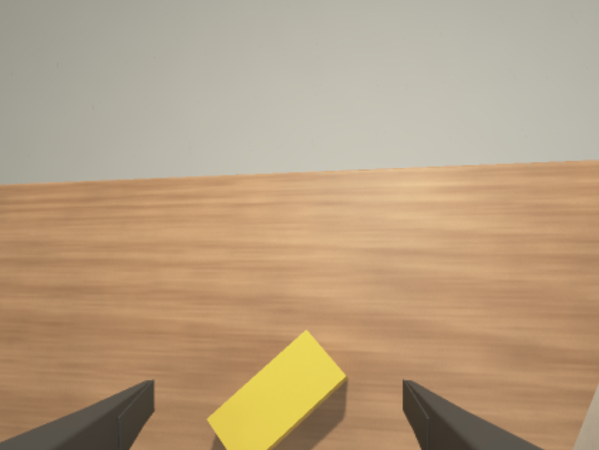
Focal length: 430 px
farther item, the block at (276, 400) vs the point at (208, 239) - the point at (208, 239)
distance camera to the point at (272, 29) - 1.402 m
depth at the point at (32, 314) - 0.266 m
the point at (531, 157) camera depth - 1.090 m
the point at (172, 175) distance from lens - 1.241 m
